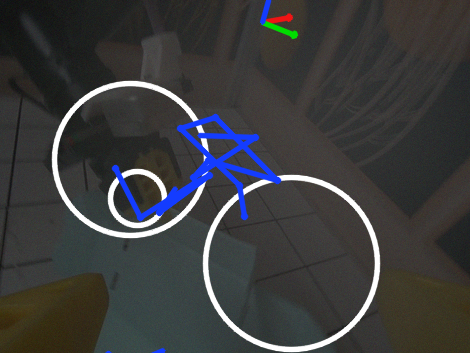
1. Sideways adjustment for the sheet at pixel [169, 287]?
left 63 mm
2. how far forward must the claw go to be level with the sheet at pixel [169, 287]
126 mm
